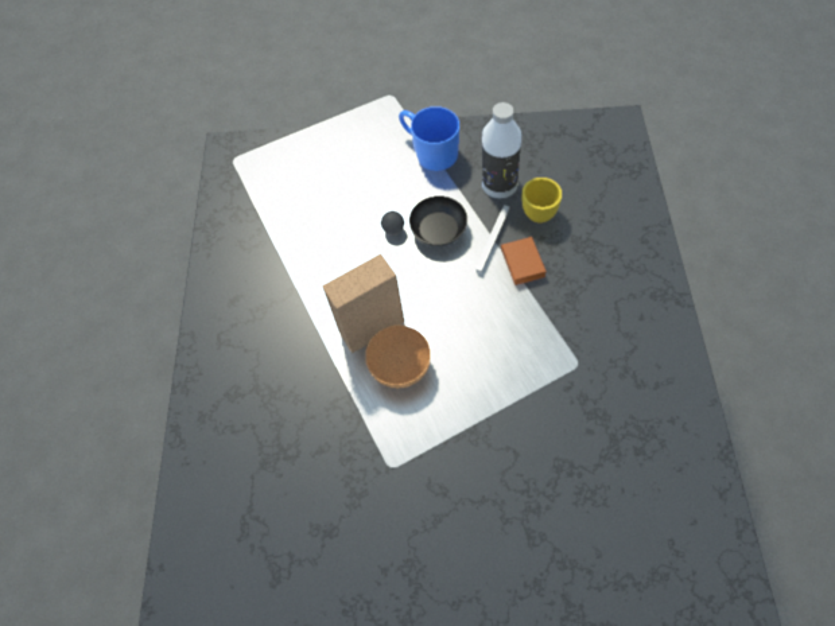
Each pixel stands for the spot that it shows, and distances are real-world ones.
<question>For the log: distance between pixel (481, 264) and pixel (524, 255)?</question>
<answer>7 cm</answer>
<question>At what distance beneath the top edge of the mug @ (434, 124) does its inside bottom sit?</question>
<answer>7 cm</answer>
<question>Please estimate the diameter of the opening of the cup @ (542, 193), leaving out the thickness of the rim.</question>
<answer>5 cm</answer>
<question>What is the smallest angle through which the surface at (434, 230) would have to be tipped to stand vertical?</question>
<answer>90 degrees</answer>
